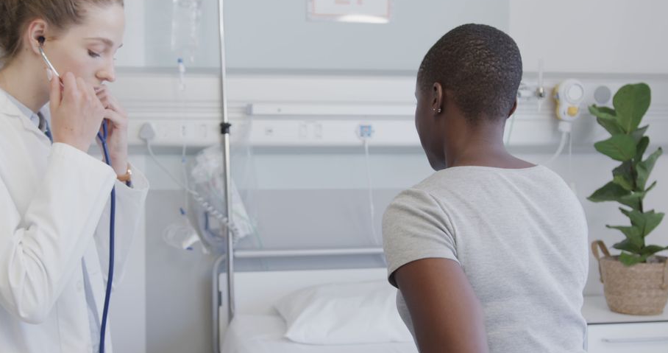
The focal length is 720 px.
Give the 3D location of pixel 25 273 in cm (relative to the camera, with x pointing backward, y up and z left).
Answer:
(-109, -15, 47)

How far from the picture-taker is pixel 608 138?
2.61m

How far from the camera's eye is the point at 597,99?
2769mm

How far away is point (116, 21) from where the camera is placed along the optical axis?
1.35 m

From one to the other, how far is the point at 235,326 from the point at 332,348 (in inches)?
15.6

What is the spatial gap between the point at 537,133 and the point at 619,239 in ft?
1.94

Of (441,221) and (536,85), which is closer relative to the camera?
(441,221)

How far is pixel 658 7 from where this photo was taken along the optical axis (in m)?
2.96

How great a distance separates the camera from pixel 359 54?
9.21ft

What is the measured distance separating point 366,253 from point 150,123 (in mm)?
943

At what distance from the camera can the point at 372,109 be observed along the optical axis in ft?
8.74

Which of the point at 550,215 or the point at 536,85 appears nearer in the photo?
the point at 550,215

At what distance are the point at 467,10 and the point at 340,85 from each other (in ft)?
2.06

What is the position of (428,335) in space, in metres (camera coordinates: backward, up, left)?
(-0.83, -0.18, -0.11)

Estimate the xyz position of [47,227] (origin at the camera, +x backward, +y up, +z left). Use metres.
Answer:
(-1.11, -0.08, 0.45)

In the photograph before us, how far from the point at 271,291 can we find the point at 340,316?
0.44 m

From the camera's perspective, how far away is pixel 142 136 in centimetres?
254

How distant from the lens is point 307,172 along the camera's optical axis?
9.08ft

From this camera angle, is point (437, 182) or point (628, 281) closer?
point (437, 182)

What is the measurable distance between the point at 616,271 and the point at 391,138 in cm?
93

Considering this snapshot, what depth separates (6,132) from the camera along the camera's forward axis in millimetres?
1259
